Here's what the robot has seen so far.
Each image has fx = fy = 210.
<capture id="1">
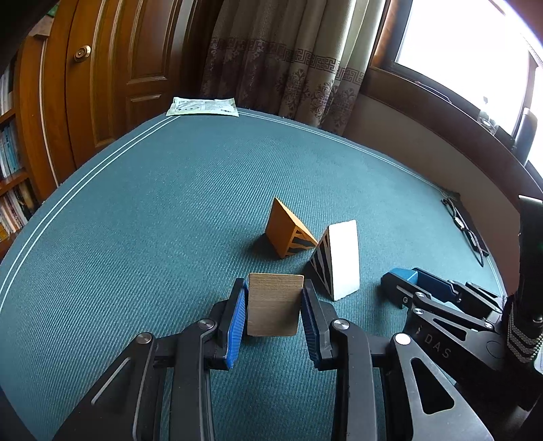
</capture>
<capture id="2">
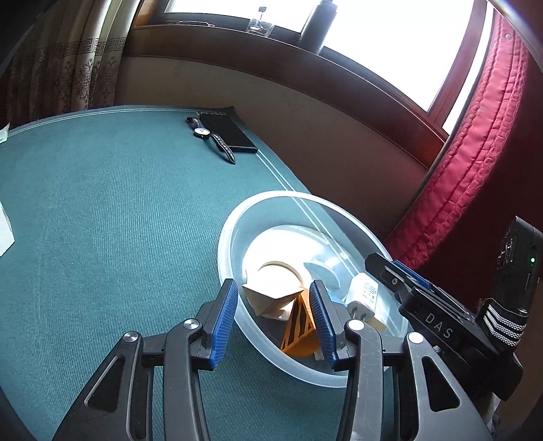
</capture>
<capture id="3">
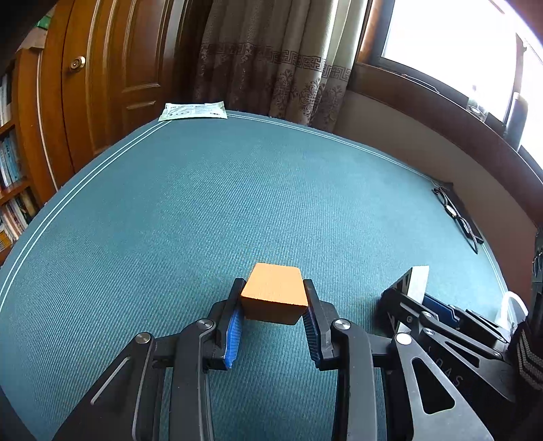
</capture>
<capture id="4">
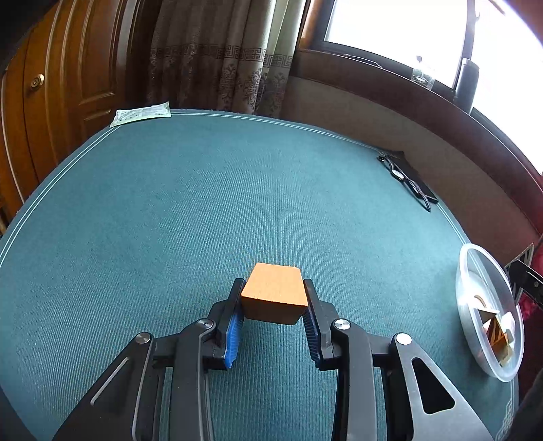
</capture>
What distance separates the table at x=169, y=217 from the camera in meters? 0.183
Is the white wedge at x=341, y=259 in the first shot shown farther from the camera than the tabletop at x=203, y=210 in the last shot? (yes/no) No.
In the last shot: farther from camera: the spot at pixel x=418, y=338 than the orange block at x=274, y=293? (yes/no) Yes.
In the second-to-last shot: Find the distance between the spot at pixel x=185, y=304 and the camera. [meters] 0.128
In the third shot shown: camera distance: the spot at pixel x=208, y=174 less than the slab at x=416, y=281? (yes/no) No.
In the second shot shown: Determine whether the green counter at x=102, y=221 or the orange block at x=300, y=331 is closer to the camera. orange block
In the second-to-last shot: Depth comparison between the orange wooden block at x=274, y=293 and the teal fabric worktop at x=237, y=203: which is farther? teal fabric worktop
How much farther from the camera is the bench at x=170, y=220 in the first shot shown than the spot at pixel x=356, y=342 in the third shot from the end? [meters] 0.097
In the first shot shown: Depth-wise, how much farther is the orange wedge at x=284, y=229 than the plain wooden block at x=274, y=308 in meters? 0.041
